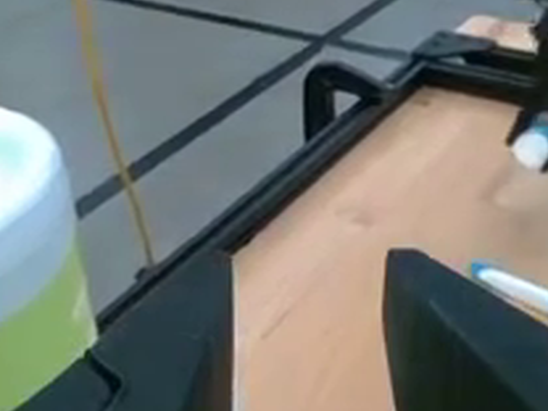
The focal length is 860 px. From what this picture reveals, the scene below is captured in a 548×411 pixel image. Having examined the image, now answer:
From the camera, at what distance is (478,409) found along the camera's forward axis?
79 mm

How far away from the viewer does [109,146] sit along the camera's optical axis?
244.5cm

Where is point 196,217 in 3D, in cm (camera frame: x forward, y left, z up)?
(212.5, 19.6, -2.7)

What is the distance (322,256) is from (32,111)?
88.12 inches

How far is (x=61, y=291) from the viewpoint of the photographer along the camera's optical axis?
28.3cm

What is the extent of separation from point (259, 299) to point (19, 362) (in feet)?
0.918

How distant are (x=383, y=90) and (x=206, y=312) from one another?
65.6cm

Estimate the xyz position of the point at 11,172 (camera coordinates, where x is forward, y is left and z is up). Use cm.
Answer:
(27.4, 8.6, 1.1)

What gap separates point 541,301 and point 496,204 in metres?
0.113

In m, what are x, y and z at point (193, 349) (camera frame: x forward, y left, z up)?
(0.078, 0.007, -0.013)

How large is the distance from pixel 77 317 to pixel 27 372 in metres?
0.027

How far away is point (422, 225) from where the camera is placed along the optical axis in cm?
60.1

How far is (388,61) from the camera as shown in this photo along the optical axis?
281.7 cm

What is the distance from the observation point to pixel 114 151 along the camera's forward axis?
240.5 cm

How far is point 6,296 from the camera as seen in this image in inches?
10.22

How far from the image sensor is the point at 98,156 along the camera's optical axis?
7.887ft

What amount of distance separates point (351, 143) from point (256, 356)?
9.71 inches

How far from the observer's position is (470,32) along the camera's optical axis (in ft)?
2.762
